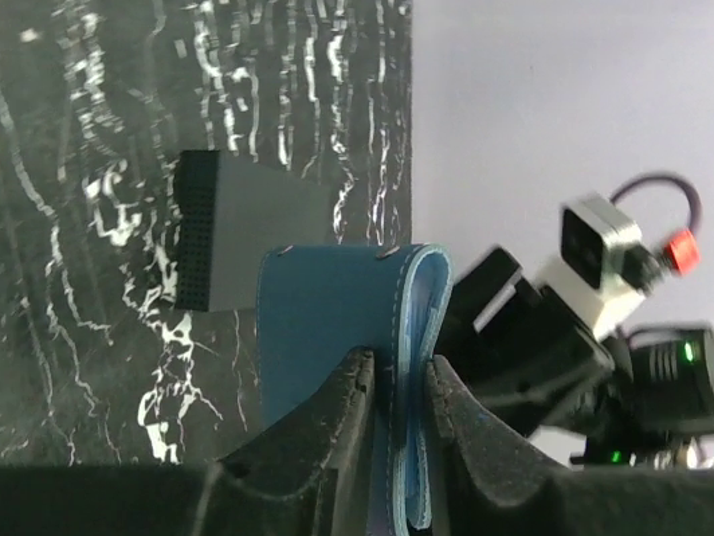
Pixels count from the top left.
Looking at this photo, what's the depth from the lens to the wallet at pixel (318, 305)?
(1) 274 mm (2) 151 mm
(2)
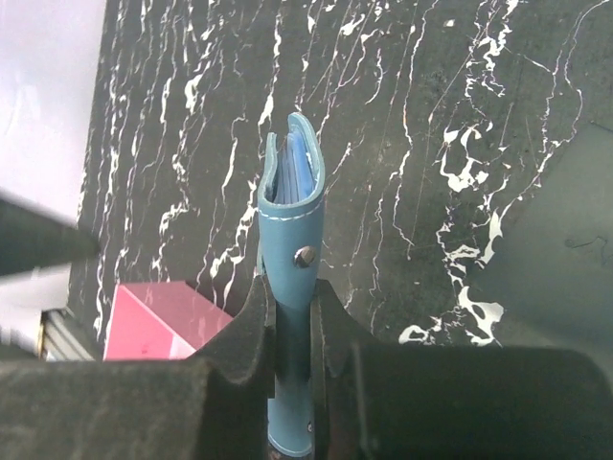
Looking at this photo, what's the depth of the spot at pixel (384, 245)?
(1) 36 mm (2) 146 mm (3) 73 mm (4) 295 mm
(4)
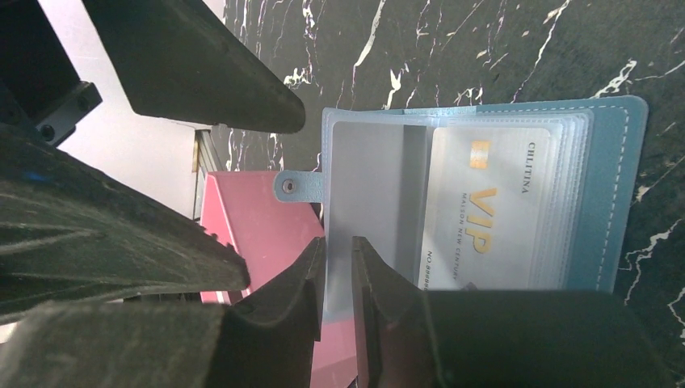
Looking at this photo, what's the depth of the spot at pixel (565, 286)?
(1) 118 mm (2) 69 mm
(1)
